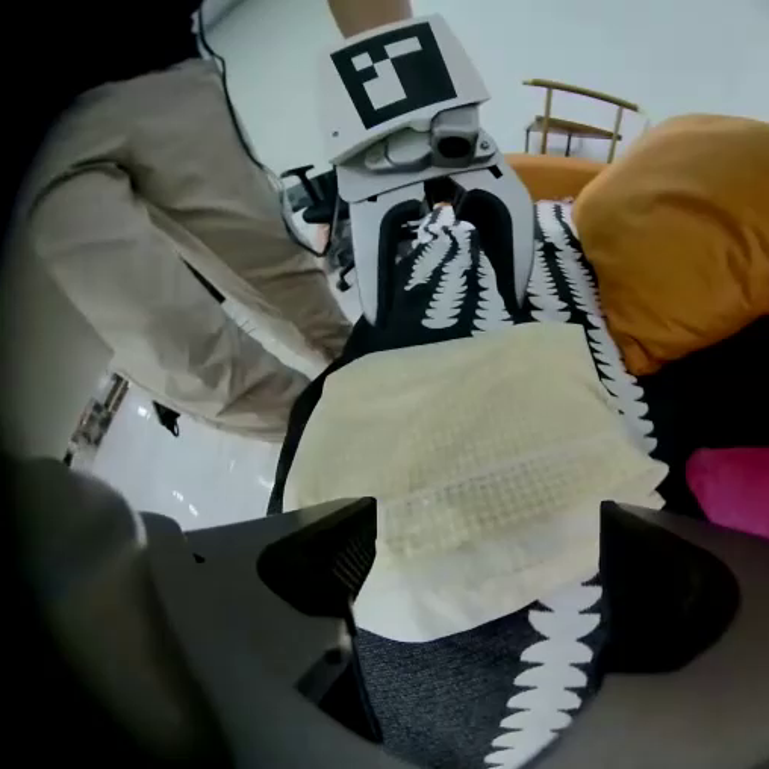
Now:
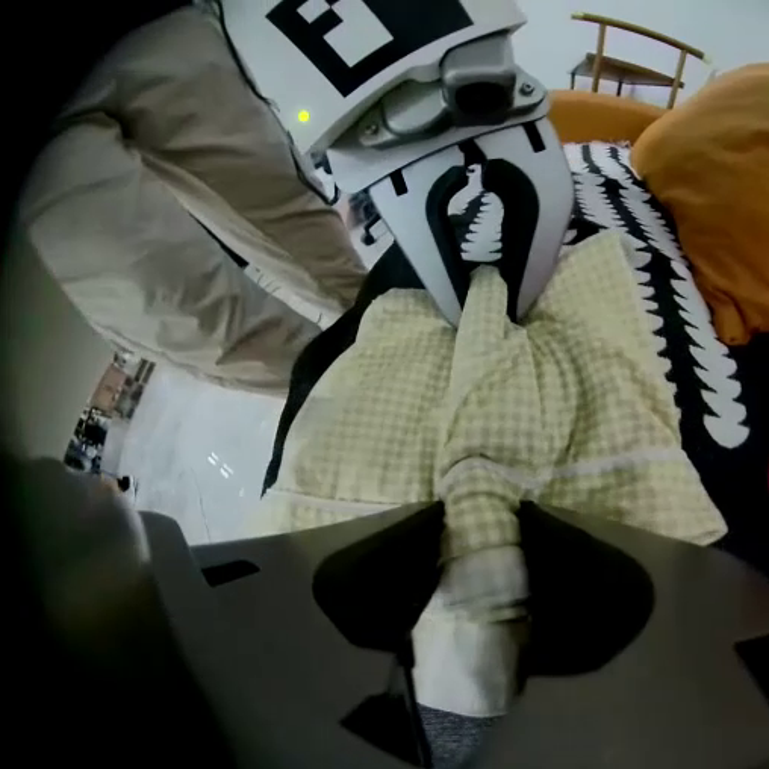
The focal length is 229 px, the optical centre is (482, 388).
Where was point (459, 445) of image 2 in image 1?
[417, 448]
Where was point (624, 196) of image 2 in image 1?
[559, 257]
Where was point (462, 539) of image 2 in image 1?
[418, 500]
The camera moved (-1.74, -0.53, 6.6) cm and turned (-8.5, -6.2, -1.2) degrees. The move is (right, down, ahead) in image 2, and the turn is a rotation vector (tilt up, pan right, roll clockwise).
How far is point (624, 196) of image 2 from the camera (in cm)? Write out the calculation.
Match in image 1: (559, 257)
Lens distortion: too large to triangulate
Estimated depth ≈ 23.4 cm
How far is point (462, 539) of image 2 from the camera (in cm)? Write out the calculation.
Match in image 1: (418, 500)
Lens distortion: too large to triangulate
Estimated depth ≈ 8.6 cm
